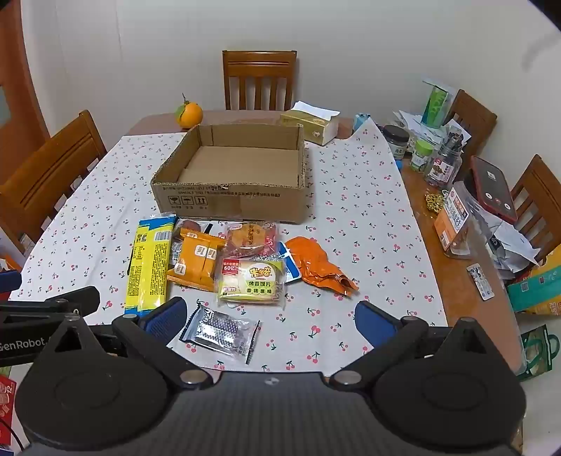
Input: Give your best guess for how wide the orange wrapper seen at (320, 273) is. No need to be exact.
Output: I'd put it at 5 centimeters.
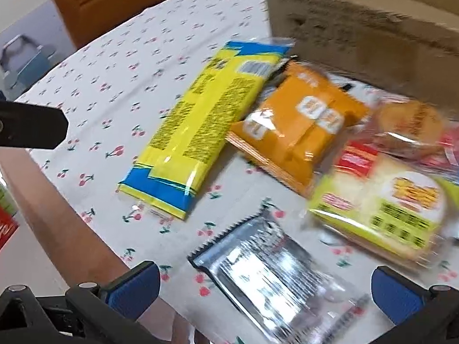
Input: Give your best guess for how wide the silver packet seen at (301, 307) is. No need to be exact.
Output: I'd put it at 5 centimeters.
